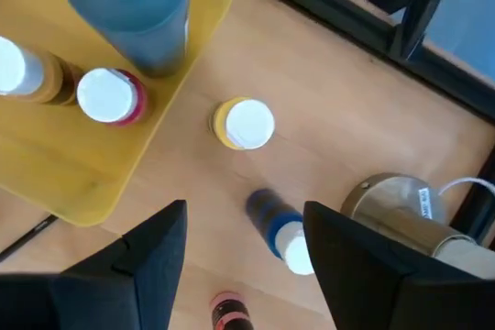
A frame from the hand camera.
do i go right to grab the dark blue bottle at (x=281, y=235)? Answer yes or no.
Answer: yes
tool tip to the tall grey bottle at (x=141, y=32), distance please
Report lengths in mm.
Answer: I estimate 81 mm.
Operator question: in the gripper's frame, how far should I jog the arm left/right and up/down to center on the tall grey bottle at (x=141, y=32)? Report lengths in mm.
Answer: Move 41 mm left and 63 mm up.
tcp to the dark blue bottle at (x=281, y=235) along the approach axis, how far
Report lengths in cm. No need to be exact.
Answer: I'd say 7 cm.
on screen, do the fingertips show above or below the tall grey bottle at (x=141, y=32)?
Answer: The fingertips appear below the tall grey bottle at (x=141, y=32) in the picture.
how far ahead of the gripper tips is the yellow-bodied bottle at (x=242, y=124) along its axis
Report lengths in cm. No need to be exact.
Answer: 6 cm or so.
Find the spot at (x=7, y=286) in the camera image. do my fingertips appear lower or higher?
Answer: The fingertips are higher in the camera image.
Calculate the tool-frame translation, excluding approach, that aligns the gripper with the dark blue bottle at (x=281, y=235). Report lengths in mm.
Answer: It's 29 mm right and 55 mm down.
